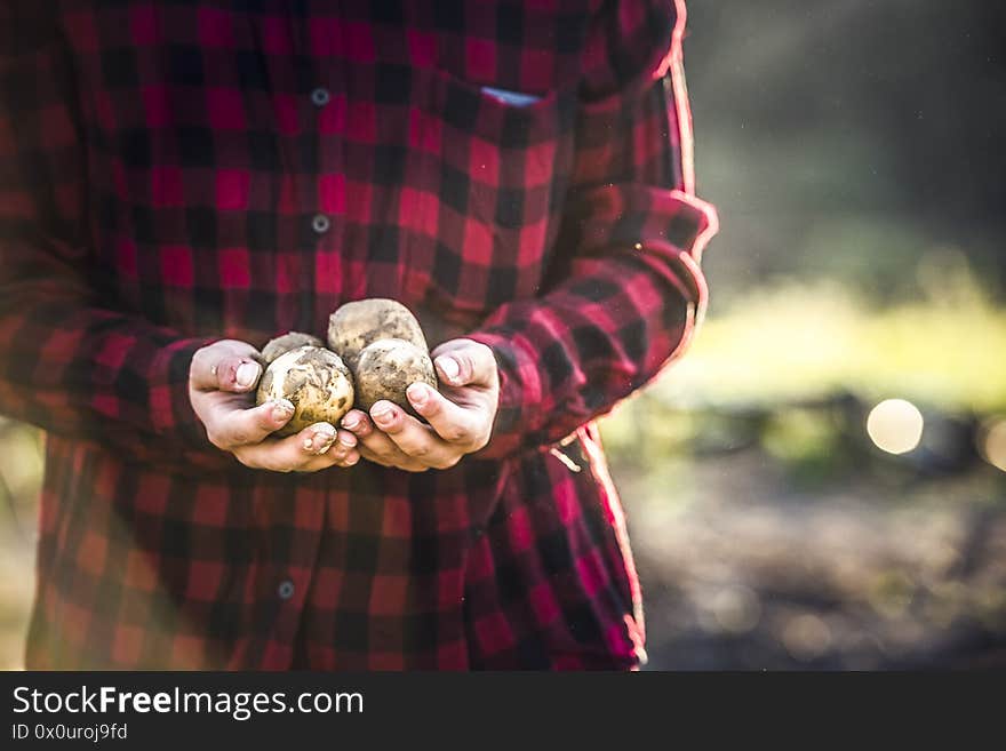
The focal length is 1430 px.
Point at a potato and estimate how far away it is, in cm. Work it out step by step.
Position in the image: (309, 386)
Edges: (262, 378), (353, 394)
Apparent size = sqrt((353 - 262)^2 + (394 - 378)^2) = 92 px
True size: about 6.2 cm
Distance = focal length * true size / apparent size = 1430 * 6.2 / 92 = 96.4 cm
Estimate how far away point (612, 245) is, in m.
1.085
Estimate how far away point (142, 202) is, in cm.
101.3
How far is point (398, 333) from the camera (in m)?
0.991
